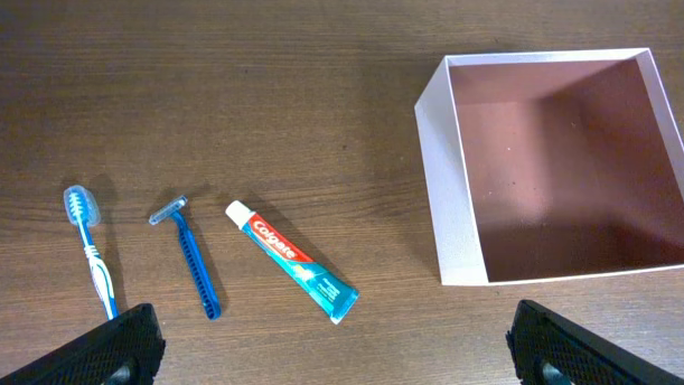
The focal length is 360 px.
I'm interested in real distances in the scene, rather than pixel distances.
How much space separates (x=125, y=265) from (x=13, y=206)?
12.2 centimetres

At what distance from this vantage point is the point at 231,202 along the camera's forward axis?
1.160 feet

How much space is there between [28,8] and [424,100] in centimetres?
43.6

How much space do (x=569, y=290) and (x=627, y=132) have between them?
0.163m

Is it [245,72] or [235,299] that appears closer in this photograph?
[235,299]

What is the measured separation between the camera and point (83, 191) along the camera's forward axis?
1.067ft

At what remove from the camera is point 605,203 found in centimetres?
38.0

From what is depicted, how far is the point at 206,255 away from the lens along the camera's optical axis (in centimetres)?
33.9

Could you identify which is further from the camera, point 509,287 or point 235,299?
point 509,287

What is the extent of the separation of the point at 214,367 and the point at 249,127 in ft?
0.754

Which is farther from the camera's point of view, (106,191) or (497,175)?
(497,175)

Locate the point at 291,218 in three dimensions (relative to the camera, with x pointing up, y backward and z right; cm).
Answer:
(-2.5, -35.4, -4.9)

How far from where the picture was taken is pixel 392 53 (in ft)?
1.345

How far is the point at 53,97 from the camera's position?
365mm

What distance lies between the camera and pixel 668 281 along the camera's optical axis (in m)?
0.369

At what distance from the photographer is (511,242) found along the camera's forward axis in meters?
0.365

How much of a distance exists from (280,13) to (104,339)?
412mm

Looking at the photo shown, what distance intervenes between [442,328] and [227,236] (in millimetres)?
221

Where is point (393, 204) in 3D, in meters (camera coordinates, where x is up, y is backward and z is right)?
(-0.012, -0.366, 0.052)

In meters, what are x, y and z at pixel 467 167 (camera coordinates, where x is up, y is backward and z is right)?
(0.027, -0.382, 0.131)

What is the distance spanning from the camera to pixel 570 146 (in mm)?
396
